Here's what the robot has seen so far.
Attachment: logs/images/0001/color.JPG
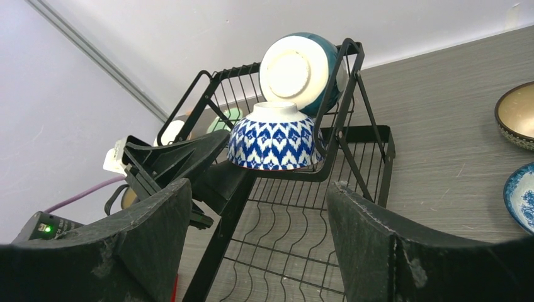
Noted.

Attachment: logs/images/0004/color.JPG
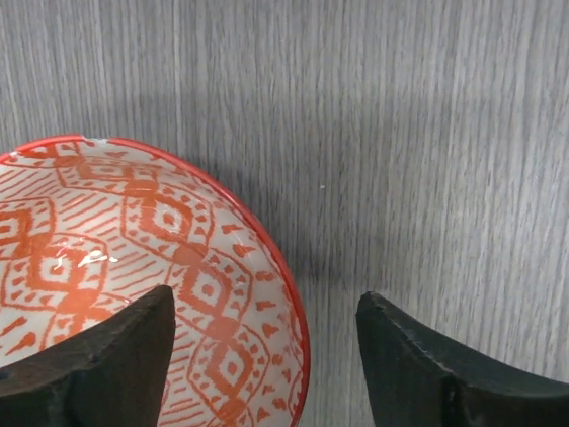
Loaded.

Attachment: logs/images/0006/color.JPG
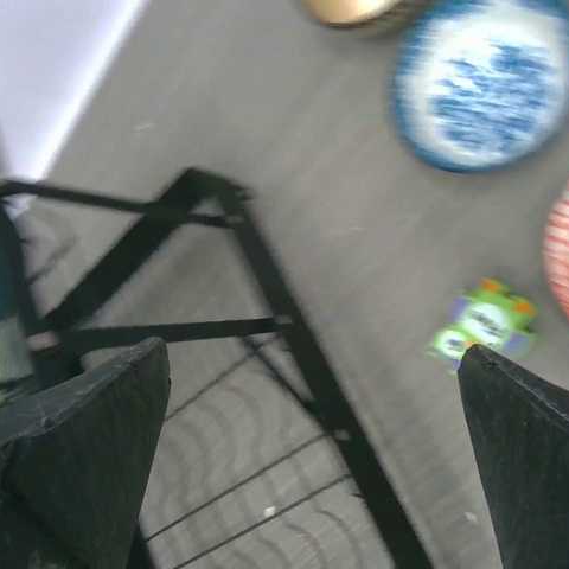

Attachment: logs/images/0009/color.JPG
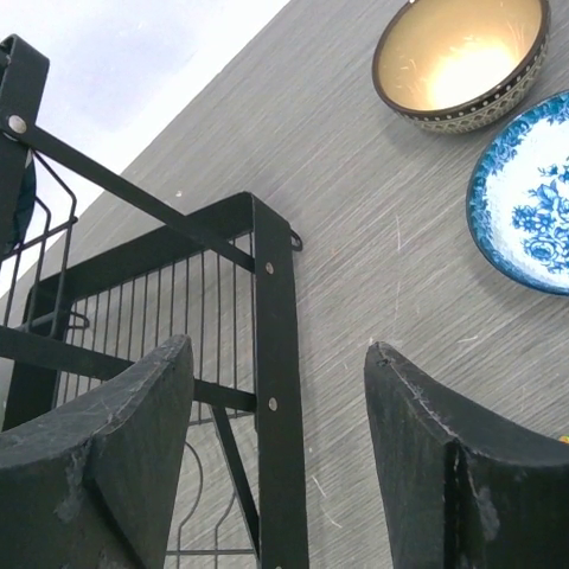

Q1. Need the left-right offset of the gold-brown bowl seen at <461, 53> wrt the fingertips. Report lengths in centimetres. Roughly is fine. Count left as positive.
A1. -13

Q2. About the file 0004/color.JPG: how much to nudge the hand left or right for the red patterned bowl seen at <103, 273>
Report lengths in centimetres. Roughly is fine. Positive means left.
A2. +6

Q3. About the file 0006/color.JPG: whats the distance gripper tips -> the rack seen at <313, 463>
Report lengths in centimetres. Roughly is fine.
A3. 29

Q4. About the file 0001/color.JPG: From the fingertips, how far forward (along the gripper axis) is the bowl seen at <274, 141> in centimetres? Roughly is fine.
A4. 10

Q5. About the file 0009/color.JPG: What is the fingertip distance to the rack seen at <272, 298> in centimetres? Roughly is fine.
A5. 21

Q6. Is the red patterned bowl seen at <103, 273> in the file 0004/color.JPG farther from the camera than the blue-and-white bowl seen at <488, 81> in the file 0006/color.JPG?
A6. Nope.

